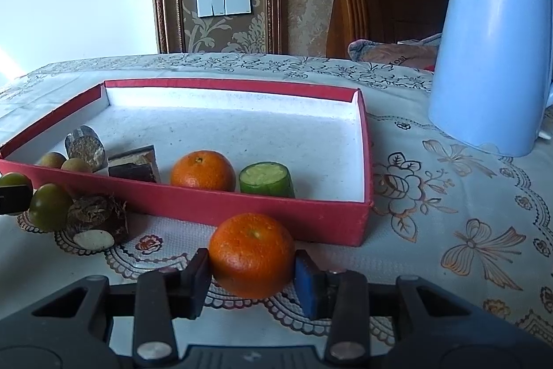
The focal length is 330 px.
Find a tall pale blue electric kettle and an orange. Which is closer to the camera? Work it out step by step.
Tall pale blue electric kettle: pixel (495, 86), depth ≈ 25.8 cm
Orange: pixel (252, 250), depth ≈ 12.8 cm
Comparison: 12.8 < 25.8
Closer to the camera: orange
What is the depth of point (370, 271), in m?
0.17
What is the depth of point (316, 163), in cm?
26.5
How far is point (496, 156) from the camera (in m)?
0.27
